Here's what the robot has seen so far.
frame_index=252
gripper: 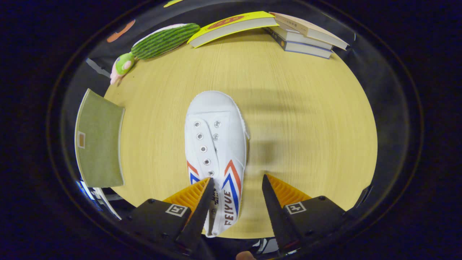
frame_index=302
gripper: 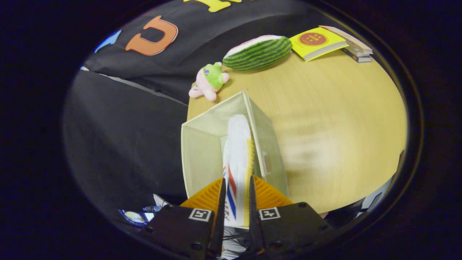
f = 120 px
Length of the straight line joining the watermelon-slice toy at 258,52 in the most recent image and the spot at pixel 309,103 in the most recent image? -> Around 26.3 cm
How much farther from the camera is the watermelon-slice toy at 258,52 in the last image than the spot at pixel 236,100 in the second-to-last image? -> 10.3 cm
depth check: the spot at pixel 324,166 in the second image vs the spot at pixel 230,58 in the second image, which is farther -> The spot at pixel 230,58 in the second image
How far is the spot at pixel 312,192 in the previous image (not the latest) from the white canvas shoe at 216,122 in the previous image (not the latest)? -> Around 21.6 cm
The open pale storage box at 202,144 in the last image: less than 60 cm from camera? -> Yes
